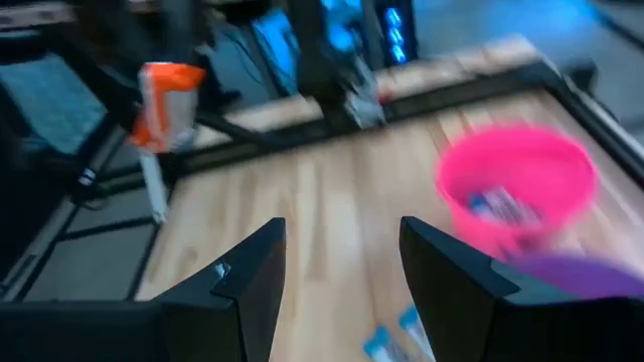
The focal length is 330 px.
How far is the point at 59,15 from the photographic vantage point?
0.188m

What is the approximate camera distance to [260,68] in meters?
1.715

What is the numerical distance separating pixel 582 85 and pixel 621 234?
10.78 inches

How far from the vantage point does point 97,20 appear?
0.186m

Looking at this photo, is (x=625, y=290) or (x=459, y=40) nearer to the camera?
(x=625, y=290)

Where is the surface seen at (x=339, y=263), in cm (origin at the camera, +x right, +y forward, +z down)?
(2.8, 45.8, 11.7)

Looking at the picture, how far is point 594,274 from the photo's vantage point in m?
0.266

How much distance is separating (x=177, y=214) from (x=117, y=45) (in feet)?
1.595

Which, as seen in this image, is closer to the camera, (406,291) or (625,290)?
(625,290)

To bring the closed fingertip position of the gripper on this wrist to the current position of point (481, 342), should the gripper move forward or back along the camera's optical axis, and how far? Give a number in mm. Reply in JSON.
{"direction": "back", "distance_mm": 44}

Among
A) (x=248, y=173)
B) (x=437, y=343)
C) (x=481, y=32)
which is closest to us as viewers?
(x=437, y=343)

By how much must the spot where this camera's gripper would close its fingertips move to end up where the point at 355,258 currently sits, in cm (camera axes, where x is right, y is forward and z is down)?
(3.9, 34.6, 9.1)

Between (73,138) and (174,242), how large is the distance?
2579mm

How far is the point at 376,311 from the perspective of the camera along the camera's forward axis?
1.308 ft

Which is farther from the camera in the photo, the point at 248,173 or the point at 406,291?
the point at 248,173

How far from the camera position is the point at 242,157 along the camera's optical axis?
2.213ft

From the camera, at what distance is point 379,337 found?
14.74 inches

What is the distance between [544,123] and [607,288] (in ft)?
1.074

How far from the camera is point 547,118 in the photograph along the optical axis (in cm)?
51.7

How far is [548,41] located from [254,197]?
7.490 ft

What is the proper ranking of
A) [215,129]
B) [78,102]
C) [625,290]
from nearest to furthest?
[625,290] → [215,129] → [78,102]

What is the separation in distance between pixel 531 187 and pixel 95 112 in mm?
3252

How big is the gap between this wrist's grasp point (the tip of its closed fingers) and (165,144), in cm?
13.5

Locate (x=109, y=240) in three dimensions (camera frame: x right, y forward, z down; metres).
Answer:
(-0.418, 0.645, 0.121)

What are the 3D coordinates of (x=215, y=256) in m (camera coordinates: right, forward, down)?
(-0.169, 0.532, 0.125)

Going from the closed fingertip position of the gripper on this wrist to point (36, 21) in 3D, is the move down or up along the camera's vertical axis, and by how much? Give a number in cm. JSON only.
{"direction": "up", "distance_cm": 10.9}

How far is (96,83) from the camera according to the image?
53.1 centimetres
